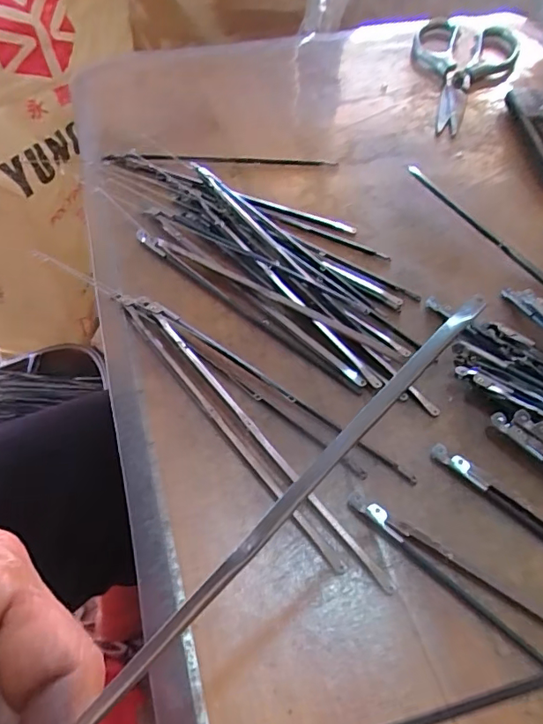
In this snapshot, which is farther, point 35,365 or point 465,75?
point 35,365

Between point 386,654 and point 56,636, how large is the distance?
118mm

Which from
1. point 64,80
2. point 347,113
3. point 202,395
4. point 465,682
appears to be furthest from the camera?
point 64,80

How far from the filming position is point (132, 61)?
1.525 ft

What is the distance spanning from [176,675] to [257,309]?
178 millimetres

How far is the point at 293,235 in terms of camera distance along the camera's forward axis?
0.322 m

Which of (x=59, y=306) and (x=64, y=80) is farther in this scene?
(x=59, y=306)

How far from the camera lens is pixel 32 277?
0.833 m

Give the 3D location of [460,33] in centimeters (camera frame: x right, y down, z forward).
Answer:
(18.6, -32.5, 50.5)

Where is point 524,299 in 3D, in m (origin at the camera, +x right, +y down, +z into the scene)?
(0.137, -0.034, 0.278)

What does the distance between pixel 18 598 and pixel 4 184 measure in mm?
645

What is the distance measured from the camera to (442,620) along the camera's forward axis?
0.197 m

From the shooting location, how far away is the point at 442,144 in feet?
1.305

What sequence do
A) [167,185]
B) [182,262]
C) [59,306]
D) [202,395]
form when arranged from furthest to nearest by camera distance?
[59,306] > [167,185] > [182,262] > [202,395]

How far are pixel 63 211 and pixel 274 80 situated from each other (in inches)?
16.44

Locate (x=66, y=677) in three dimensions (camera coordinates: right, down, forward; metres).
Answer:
(-0.053, 0.081, 0.131)

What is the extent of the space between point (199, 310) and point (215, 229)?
62mm

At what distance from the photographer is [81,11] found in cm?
64.2

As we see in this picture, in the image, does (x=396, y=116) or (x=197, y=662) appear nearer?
(x=197, y=662)

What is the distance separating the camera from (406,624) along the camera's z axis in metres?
0.196

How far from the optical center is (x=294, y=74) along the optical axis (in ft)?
1.490

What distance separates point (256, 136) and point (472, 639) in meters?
0.368

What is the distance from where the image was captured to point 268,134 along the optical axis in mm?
413
